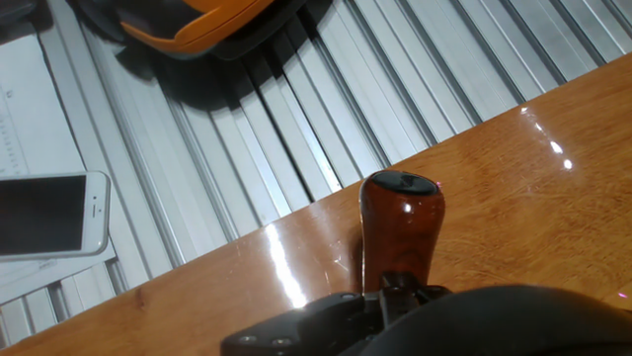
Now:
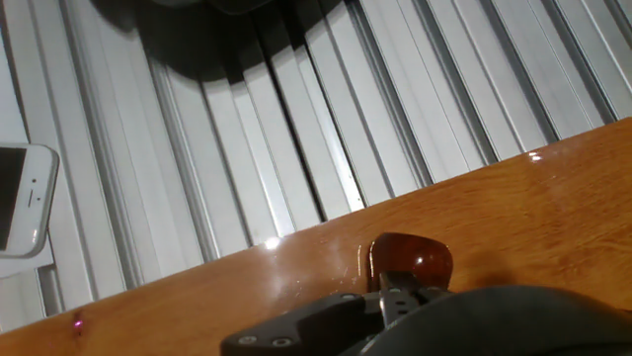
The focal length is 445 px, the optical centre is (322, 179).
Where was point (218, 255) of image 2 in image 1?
[237, 236]
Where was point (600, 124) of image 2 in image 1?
[514, 105]
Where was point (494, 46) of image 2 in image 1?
[426, 58]
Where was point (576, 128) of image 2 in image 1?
[494, 111]
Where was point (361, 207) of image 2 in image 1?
[340, 188]
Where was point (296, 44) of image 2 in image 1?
[277, 75]
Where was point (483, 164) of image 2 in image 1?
[427, 146]
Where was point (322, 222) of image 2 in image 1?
[311, 203]
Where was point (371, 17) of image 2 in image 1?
[331, 47]
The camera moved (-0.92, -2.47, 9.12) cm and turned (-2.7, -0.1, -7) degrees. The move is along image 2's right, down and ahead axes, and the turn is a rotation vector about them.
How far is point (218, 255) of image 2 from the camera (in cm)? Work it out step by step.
Match in image 1: (237, 236)
Lens distortion: small
Corrected for the turn = (237, 236) rotated by (2.7, 0.1, 7) degrees = (233, 204)
Shift in y = 204 - 255 = -51 px
Pixels from centre = 204 - 179 = 25 px
Depth = (focal length · move down - pixels from centre · move ahead) / shift = (445 · (-2.47) - 25 · 9.12) / (-51) = (-1099.15 - 228) / (-51) = -1327.15 / (-51) = 26.0 cm
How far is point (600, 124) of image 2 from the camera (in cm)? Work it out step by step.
Match in image 1: (514, 105)
Lens distortion: small
Corrected for the turn = (514, 105) rotated by (2.7, 0.1, 7) degrees = (525, 108)
Shift in x = 525 - 600 = -75 px
Pixels from centre = 525 - 322 = 203 px
Depth = (focal length · move right - pixels from centre · move ahead) / shift = (445 · (-0.92) - 203 · 9.12) / (-75) = (-409.4 - 1851.36) / (-75) = -2260.76 / (-75) = 30.1 cm
